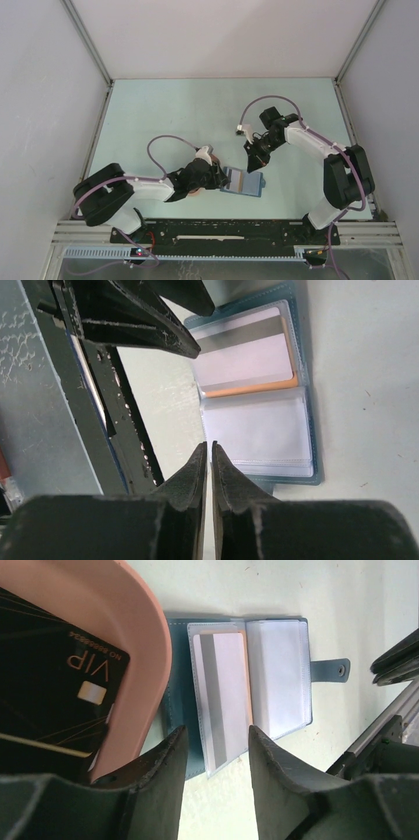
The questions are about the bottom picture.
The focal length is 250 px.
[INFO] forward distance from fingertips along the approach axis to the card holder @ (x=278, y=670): 68 millimeters
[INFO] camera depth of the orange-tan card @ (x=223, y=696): 166 millimeters
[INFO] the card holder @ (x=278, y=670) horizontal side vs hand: Right
